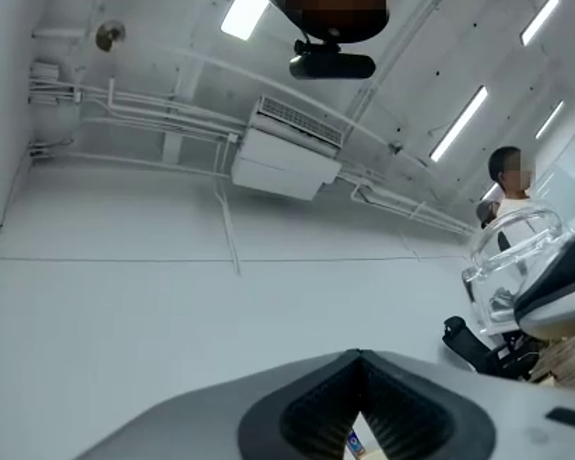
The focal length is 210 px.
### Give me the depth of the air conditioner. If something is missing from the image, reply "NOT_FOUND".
about 6.1 ft

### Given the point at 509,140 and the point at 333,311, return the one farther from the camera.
the point at 509,140

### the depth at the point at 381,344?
about 4.3 ft

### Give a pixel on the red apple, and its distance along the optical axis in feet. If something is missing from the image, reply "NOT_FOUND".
NOT_FOUND

